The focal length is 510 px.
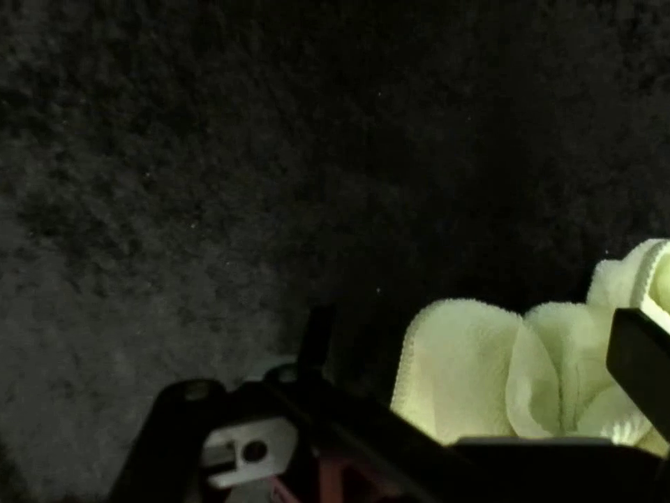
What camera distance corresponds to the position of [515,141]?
0.203 m

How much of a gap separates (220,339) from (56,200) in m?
0.082

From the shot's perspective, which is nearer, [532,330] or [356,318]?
[532,330]

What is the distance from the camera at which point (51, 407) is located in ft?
0.699

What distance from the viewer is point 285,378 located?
114 millimetres

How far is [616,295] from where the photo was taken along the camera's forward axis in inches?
6.91

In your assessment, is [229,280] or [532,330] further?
[229,280]

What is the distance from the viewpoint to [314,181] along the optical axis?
0.206 meters

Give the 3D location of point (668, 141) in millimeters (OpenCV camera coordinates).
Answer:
(138, -46, 201)

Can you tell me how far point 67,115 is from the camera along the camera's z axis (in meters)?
0.205

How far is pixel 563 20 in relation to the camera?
199mm

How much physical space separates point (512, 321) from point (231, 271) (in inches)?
4.39

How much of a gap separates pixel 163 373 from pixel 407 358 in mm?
98

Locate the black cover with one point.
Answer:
[348,140]

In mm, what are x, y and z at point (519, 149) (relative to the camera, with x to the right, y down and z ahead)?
(75, -41, 203)

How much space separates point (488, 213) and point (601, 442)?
4.94 inches

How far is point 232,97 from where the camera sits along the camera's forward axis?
203 mm
